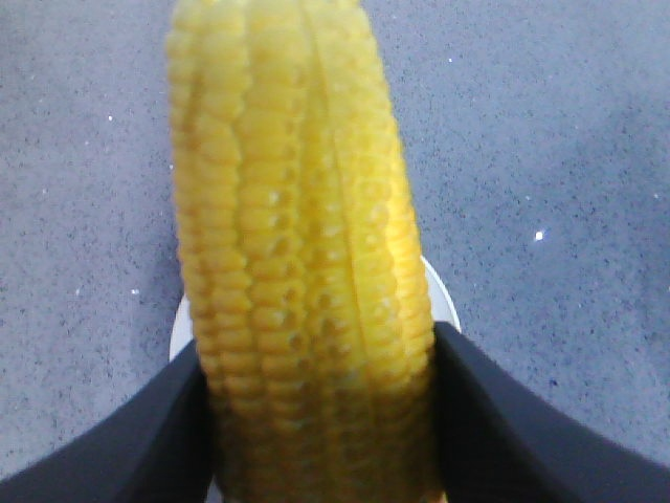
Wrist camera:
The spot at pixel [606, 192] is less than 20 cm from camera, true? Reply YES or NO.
NO

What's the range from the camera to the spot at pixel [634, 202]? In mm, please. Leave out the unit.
431

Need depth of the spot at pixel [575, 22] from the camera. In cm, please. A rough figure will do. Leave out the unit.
50

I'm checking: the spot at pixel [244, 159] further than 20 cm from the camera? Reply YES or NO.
NO

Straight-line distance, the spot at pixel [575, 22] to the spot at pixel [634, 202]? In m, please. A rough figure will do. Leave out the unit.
0.19

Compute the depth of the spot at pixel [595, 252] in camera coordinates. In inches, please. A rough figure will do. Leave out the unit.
16

